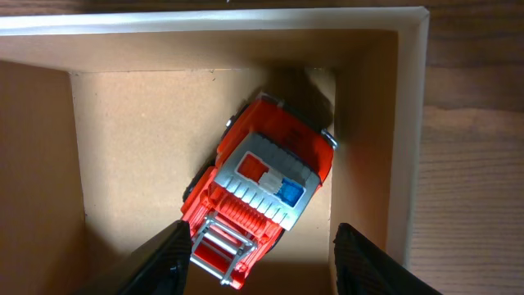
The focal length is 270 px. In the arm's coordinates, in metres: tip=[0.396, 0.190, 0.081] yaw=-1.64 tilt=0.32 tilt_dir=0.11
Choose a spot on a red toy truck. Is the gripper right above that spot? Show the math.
Red toy truck: at (248, 195)
Spot straight below the gripper: (262, 220)
Gap right in the picture ~ -0.006 m
Gap up in the picture ~ 0.013 m
Picture right, in the arm's axes = (cos(yaw), sin(yaw)) = (cos(-1.64), sin(-1.64)) = (-0.069, -0.998)
Picture up, in the arm's axes = (-sin(yaw), cos(yaw)) = (0.998, -0.069)
Move = gap right * picture right + gap up * picture up = -0.006 * (-0.069, -0.998) + 0.013 * (0.998, -0.069) = (0.013, 0.005) m
Target = tip + move = (0.396, 0.190) + (0.013, 0.005) = (0.409, 0.195) m
Distance to move = sqrt(0.013**2 + 0.005**2) = 0.014 m
Lined up (within 0.02 m)? 0.014 < 0.02, so yes
